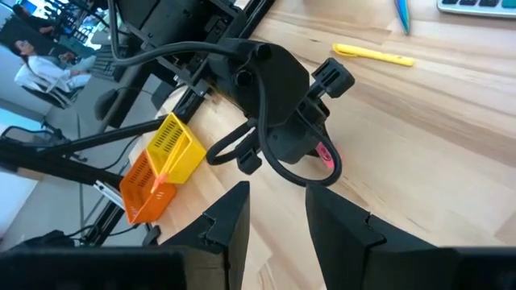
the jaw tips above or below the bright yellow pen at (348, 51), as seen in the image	Below
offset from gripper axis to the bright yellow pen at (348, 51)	Right 13.9 centimeters; up 5.3 centimeters
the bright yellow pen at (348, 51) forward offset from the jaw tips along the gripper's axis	35.3 centimeters
